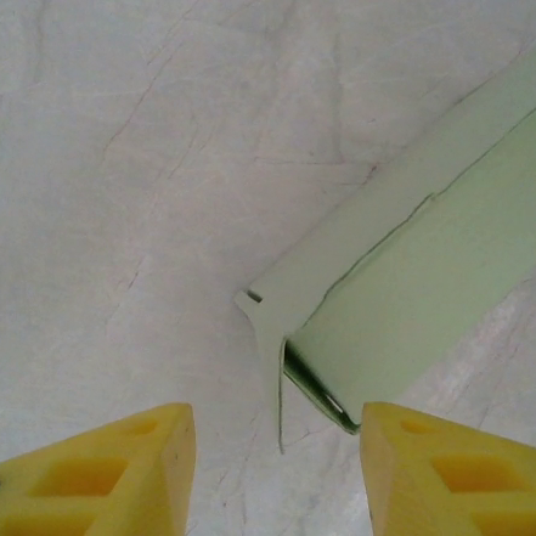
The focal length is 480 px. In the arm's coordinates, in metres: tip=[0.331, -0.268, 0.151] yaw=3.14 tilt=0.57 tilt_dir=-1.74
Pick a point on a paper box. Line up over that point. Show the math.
Paper box: pixel (477, 233)
Spot straight below the gripper: (246, 352)
Offset right in the picture ≈ 0.114 m
Offset up in the picture ≈ 0.056 m
Picture right, in the arm's axes = (cos(yaw), sin(yaw)) = (cos(3.14), sin(3.14)) = (-1.000, 0.002)
Picture up, in the arm's axes = (-sin(yaw), cos(yaw)) = (-0.002, -1.000)
Move = offset right × picture right + offset up × picture up = 0.114 × (-1.000, 0.002) + 0.056 × (-0.002, -1.000) = (-0.114, -0.056) m
Goal = tip + move = (0.331, -0.268) + (-0.114, -0.056) = (0.217, -0.324) m
Length of the move = √((-0.114)² + (-0.056)²) = 0.127 m
Already lined up (within 0.02 m)? 0.127 ≥ 0.02, so no
